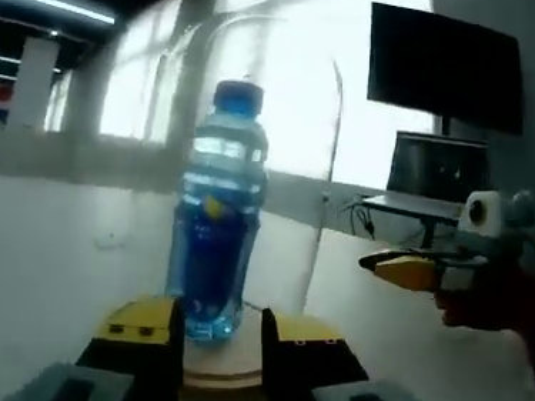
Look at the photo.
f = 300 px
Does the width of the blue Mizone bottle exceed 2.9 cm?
Yes
